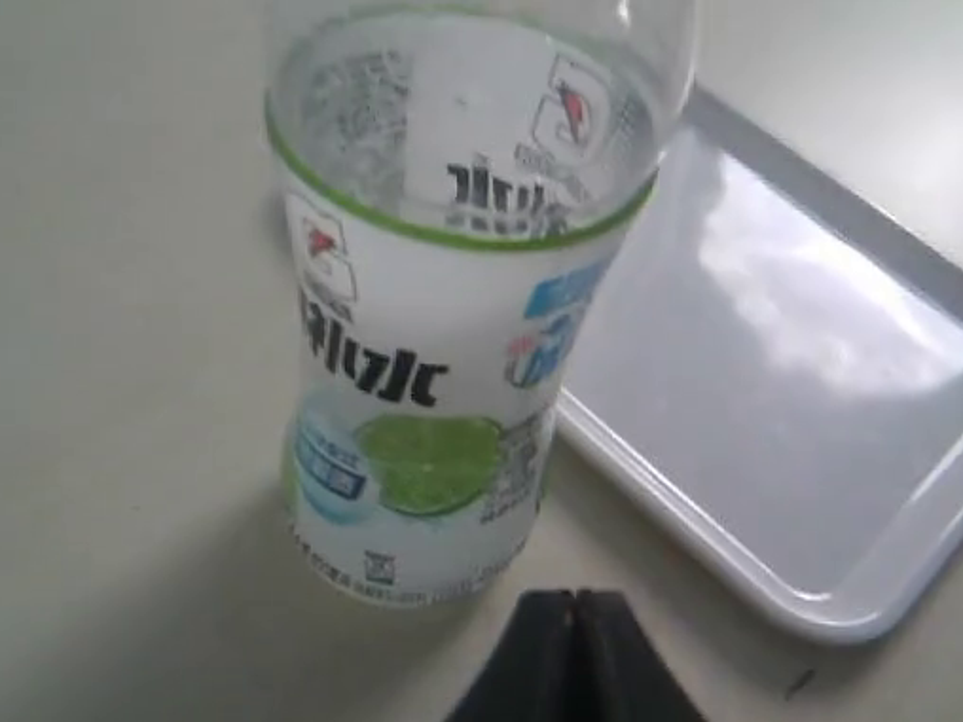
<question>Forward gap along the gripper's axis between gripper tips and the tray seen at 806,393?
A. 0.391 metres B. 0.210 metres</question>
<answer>B.</answer>
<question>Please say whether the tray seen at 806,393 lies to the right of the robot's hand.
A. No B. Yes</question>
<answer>B.</answer>
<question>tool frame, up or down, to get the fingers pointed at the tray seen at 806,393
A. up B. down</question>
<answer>B.</answer>
